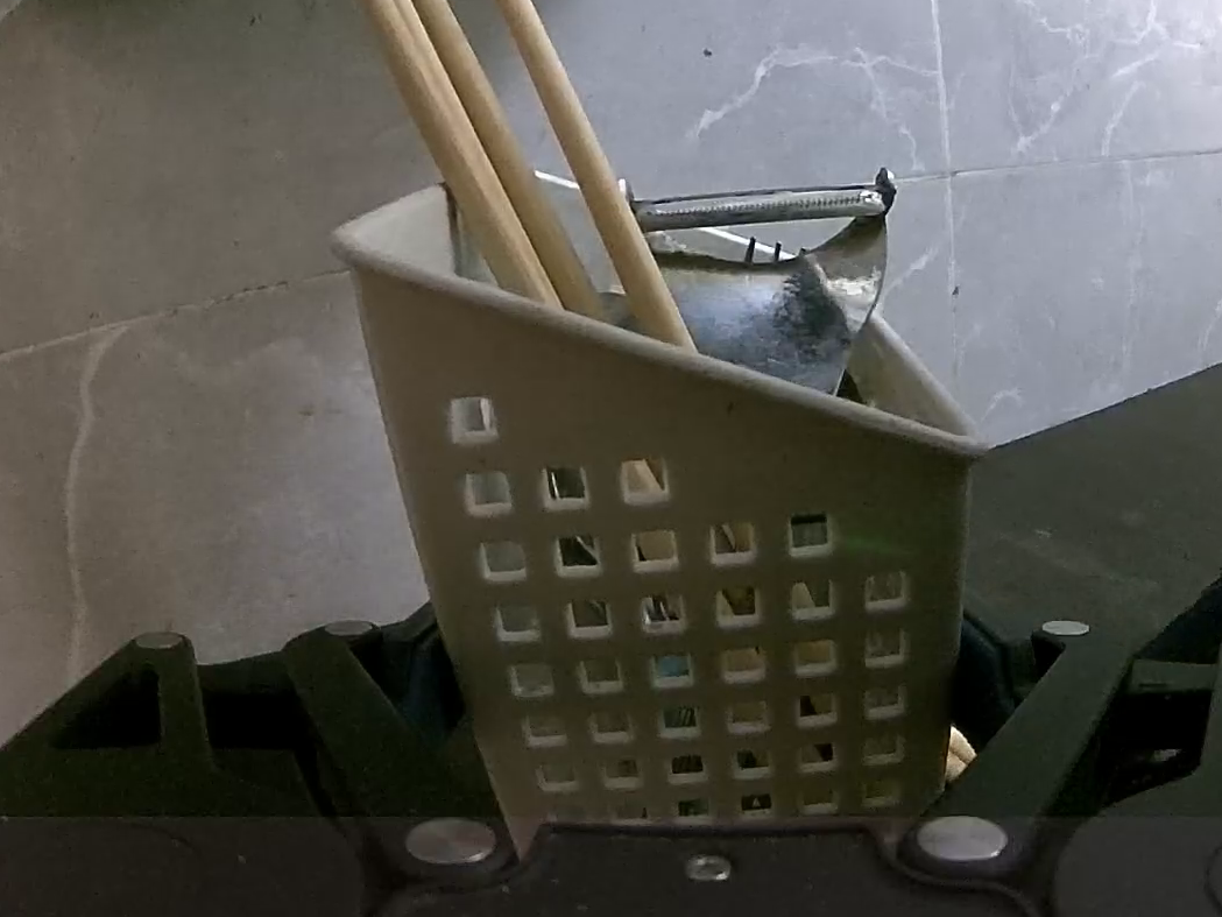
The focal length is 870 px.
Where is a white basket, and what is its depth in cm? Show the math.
Position in the image: (758, 674)
Edge pixels: (408, 509), (966, 496)
Size in the image = √((966 - 408)² + (509 - 496)²) = 558 px
Physical size ≈ 6.8 cm
Depth = focal length × physical size / size in the image = 870 × 6.8 / 558 = 10.6 cm
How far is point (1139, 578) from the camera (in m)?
0.306
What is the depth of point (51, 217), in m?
0.246
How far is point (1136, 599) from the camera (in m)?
0.292
